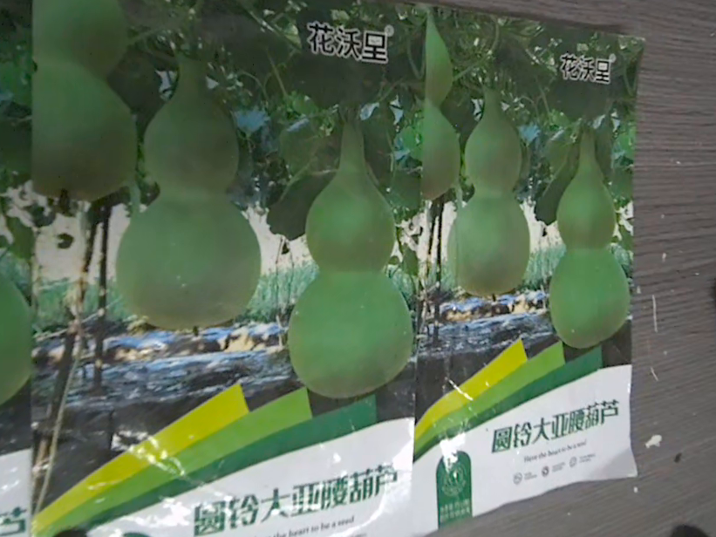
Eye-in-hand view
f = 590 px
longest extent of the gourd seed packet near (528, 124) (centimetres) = 17
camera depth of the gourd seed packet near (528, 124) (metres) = 0.22
